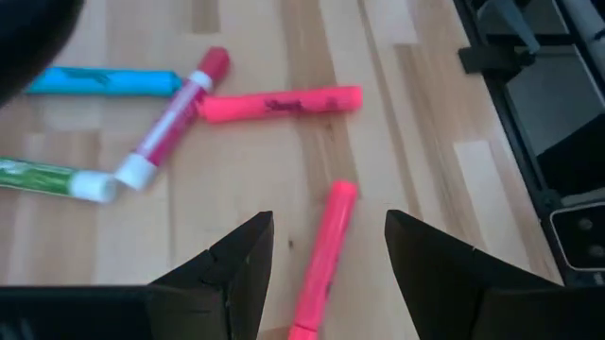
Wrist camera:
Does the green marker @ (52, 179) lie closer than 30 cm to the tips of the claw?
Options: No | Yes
Yes
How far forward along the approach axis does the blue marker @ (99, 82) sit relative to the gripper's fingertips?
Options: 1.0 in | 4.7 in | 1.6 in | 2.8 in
4.7 in
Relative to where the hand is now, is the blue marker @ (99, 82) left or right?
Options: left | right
left
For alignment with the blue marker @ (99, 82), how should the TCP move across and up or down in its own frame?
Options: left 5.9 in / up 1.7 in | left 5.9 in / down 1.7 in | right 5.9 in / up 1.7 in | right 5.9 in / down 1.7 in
left 5.9 in / up 1.7 in
